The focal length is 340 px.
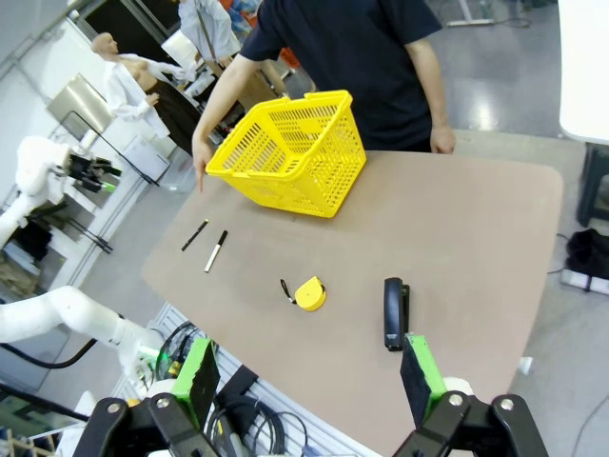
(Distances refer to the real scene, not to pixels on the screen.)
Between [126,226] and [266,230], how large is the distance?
3829 mm

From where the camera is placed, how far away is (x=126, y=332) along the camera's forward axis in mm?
968

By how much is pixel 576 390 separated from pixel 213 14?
8.674 ft

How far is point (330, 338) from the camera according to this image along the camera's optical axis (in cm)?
61.5

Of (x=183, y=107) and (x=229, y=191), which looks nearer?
(x=229, y=191)

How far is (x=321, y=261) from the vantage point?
0.735 meters

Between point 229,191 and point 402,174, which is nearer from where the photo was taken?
point 402,174

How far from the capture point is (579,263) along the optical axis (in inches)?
44.68

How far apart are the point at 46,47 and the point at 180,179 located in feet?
8.505

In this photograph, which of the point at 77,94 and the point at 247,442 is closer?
the point at 247,442

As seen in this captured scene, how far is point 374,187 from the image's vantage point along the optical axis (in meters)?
0.774

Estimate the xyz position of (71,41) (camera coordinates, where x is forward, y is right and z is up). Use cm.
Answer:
(311.7, -292.7, 243.8)

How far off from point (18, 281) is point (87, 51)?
3.008 m

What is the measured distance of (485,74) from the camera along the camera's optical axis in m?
2.167

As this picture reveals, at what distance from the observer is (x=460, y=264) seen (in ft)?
1.833

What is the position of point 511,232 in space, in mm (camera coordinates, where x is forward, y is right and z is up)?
(533, 364, 5)

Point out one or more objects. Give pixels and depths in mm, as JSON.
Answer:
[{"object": "stapler", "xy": [396, 312], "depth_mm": 526}]

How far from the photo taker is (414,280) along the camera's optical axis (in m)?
0.593
